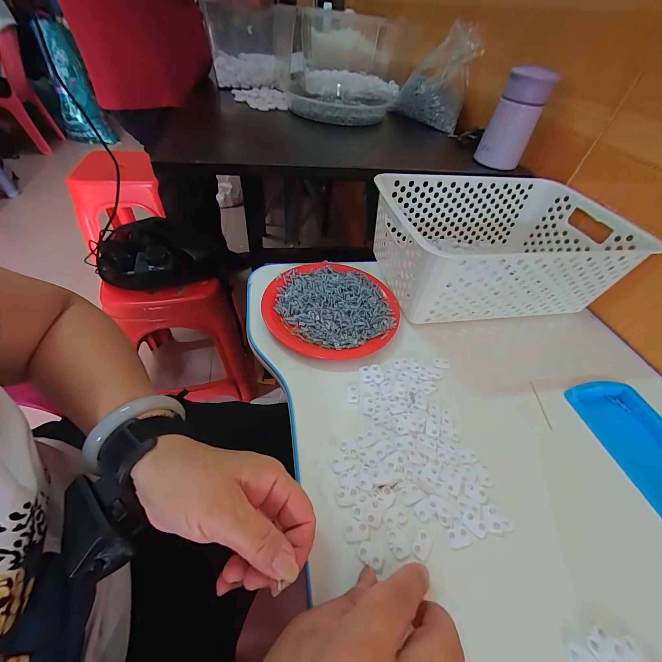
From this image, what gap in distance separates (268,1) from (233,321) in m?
0.663

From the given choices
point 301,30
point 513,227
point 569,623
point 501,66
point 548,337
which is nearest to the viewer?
point 569,623

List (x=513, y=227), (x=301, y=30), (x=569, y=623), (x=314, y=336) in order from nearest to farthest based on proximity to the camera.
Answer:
(x=569, y=623), (x=314, y=336), (x=513, y=227), (x=301, y=30)

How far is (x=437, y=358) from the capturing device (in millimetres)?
341

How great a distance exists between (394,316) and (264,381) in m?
0.764

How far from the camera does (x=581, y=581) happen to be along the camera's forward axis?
21.3cm

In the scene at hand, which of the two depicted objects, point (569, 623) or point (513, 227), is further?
point (513, 227)

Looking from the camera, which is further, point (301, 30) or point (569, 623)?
point (301, 30)

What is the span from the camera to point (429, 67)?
0.588m

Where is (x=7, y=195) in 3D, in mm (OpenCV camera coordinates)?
(-1756, -735, 1607)

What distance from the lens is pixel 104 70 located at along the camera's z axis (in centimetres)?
60.5

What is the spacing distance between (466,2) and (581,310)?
673mm

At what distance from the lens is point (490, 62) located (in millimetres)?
575

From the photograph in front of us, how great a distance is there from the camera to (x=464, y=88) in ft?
2.016

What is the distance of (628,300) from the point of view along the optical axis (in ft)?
1.253

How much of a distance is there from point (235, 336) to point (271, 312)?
0.447 metres

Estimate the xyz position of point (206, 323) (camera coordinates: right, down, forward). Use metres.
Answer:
(-0.303, -0.017, 0.720)

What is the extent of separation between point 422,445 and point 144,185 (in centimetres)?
111.5

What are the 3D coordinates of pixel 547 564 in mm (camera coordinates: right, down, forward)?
(160, 173, 219)

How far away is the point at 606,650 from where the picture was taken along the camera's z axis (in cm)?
18.7

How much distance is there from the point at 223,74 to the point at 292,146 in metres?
0.278

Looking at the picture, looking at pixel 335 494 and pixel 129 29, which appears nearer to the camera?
pixel 335 494

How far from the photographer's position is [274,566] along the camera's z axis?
0.170 meters
